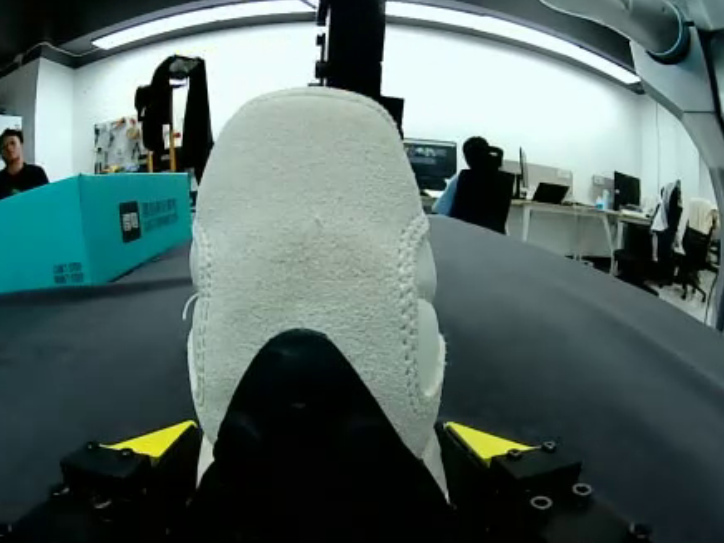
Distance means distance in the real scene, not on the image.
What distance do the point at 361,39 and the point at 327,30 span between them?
18mm

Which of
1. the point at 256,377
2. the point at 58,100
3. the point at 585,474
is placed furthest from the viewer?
the point at 58,100

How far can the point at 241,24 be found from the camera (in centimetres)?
258.7

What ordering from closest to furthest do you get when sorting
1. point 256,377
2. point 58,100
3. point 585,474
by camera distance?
point 256,377
point 585,474
point 58,100

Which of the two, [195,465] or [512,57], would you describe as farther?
[512,57]

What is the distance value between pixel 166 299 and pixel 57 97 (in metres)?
3.933

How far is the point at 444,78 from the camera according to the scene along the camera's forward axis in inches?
117.12

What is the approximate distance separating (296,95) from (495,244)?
0.555 m

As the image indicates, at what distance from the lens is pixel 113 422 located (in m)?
0.125

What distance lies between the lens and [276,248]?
0.074 m

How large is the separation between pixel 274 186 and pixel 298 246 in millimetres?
14

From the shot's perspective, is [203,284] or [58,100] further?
[58,100]

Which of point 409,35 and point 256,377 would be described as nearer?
point 256,377

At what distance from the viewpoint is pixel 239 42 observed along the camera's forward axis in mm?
2658

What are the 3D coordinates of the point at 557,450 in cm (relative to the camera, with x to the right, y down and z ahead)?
(5.1, 4.4, 7.1)

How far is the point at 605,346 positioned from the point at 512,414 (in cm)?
12.2

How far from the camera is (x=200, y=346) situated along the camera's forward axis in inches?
2.97

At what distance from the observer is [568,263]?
452mm

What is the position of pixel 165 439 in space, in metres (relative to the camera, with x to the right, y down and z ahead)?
(-0.053, 0.046, 0.077)

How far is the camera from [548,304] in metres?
0.290

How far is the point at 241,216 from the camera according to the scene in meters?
0.074

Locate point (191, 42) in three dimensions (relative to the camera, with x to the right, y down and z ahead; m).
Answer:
(-1.558, -2.284, 2.581)

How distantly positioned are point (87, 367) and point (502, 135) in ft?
12.184
